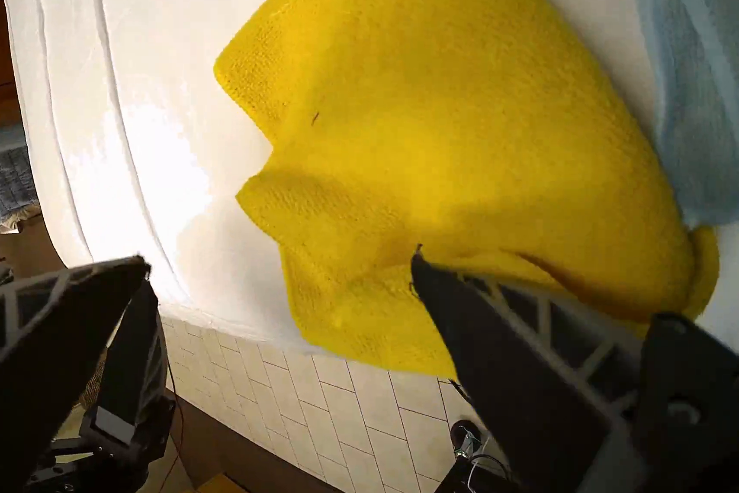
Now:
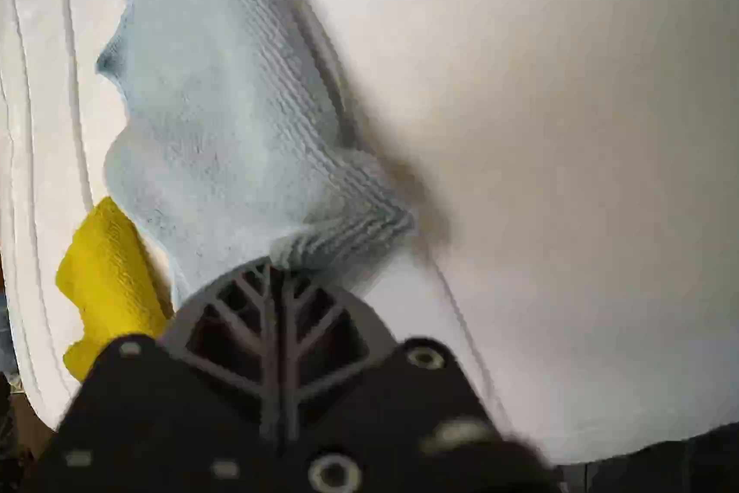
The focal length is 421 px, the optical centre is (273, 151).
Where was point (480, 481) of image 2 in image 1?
on the gripper
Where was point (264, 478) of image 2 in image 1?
on the gripper
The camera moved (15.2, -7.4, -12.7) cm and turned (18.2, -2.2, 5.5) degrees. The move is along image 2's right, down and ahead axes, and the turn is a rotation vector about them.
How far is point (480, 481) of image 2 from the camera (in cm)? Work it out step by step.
In image 1: it moves with the camera, so can't triangulate
Estimated depth ≈ 4.5 cm
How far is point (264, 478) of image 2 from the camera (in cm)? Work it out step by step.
In image 1: it moves with the camera, so can't triangulate
Estimated depth ≈ 4.8 cm
